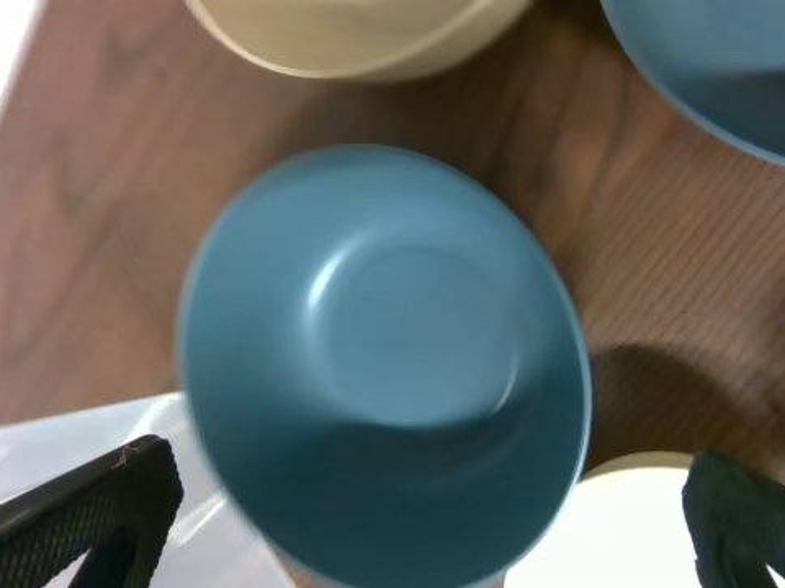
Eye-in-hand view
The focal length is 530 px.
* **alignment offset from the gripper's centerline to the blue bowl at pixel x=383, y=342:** 2.0 cm left, 5.8 cm down
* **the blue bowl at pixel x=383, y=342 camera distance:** 25.7 cm
